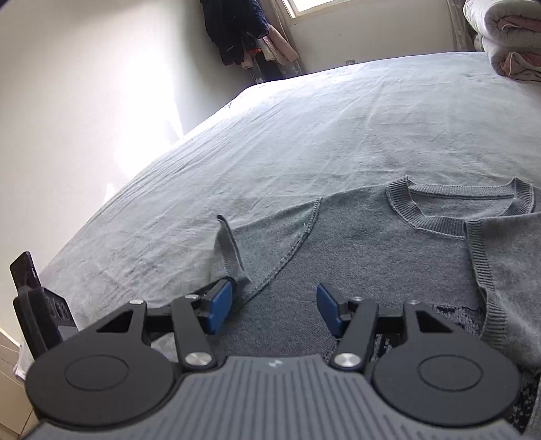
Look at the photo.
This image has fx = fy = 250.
| distance from camera to the gray sweater at (357, 257) | 0.239 meters. |
| the big bed at (305, 127) observed depth | 0.583 meters. |
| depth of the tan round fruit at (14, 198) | Tan round fruit not visible. |
